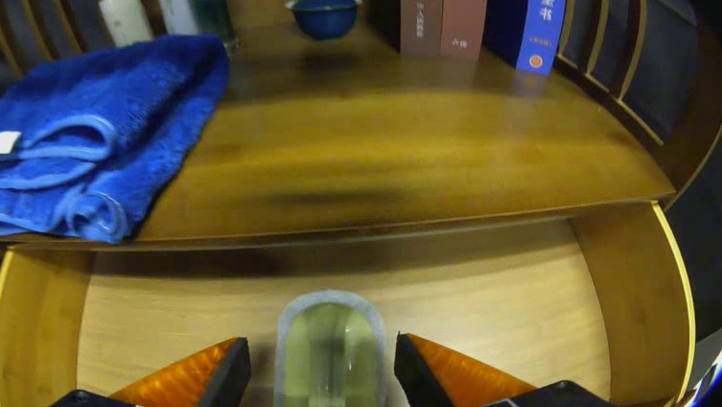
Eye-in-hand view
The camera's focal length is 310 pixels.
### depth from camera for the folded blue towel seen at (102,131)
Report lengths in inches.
3.9 inches

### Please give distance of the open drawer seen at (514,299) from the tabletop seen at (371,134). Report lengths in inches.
7.4 inches

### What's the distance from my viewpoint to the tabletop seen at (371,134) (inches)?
6.8 inches

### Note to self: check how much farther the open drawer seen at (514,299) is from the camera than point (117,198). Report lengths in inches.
4.7 inches

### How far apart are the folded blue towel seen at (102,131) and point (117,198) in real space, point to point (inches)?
1.4 inches

